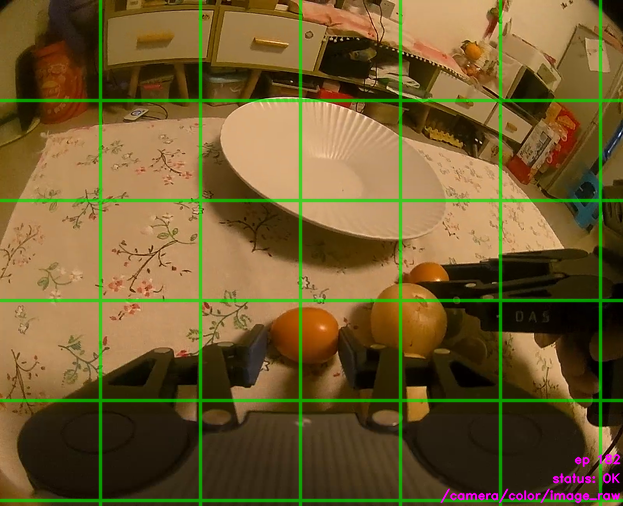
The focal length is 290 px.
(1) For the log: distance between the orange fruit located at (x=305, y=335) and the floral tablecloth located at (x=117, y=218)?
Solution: Roughly 16.0 cm.
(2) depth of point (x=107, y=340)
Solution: Roughly 13.4 cm.
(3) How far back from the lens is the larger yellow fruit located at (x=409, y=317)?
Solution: Roughly 15.7 cm.
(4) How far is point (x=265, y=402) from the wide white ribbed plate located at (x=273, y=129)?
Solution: Roughly 24.2 cm.
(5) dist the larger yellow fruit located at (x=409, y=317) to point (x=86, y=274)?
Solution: Roughly 20.4 cm.
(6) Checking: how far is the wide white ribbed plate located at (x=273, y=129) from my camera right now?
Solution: Roughly 26.4 cm.
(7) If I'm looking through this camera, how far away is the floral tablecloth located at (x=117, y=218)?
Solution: Roughly 18.2 cm.
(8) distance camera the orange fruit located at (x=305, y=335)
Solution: Roughly 14.4 cm.
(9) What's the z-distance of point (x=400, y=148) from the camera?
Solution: Roughly 29.3 cm.
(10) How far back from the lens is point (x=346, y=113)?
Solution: Roughly 30.3 cm.
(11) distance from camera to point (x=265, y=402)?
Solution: Roughly 14.4 cm.
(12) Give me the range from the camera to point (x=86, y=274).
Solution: Roughly 15.1 cm.
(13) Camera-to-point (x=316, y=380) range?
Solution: Roughly 15.9 cm.
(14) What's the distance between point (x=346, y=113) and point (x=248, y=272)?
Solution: Roughly 23.1 cm.
